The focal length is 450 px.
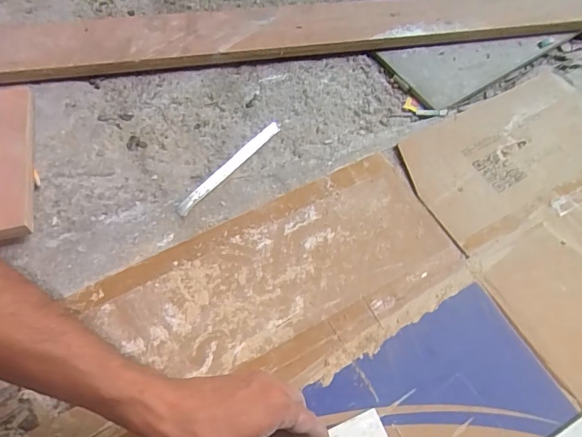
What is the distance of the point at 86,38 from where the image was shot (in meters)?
0.614

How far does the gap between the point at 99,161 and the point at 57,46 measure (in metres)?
0.189

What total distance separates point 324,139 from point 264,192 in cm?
11.7

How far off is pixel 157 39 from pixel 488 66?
48.9 centimetres

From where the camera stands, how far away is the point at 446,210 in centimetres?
53.4

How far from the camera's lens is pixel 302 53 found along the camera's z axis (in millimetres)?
655

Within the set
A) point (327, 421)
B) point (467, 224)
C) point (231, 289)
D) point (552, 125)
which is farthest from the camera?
point (552, 125)

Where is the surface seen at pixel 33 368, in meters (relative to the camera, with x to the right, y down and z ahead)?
(-0.157, 0.092, 0.275)

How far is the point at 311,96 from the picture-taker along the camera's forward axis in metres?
0.635

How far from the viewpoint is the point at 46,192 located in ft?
1.709

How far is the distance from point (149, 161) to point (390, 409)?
15.55 inches

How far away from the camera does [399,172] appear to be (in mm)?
556

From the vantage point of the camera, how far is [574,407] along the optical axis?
1.421ft

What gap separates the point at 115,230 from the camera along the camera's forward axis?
20.35 inches

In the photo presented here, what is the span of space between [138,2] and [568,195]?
0.676m

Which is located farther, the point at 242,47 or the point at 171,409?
the point at 242,47

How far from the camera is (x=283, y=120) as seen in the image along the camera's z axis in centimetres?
61.1

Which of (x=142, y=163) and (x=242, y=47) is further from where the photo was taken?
(x=242, y=47)

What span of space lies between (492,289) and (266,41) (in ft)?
1.455

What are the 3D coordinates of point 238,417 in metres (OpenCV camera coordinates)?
(-0.037, 0.138, 0.311)

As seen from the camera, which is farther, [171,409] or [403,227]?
[403,227]

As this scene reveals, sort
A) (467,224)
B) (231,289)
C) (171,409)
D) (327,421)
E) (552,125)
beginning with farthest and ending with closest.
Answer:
(552,125)
(467,224)
(231,289)
(327,421)
(171,409)

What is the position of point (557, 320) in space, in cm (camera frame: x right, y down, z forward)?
(28.4, 10.8, 47.9)
